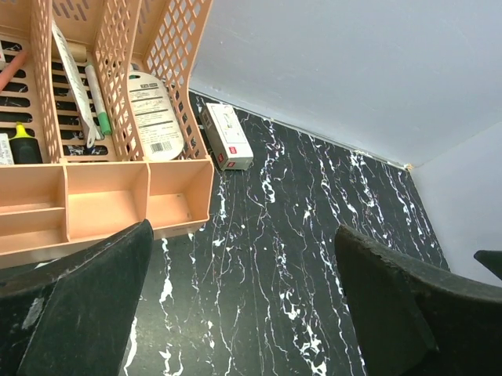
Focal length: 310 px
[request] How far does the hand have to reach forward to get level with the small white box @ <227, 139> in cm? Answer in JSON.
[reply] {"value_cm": 30.3}
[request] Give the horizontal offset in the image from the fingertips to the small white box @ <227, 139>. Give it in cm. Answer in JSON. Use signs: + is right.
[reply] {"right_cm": -2.9}
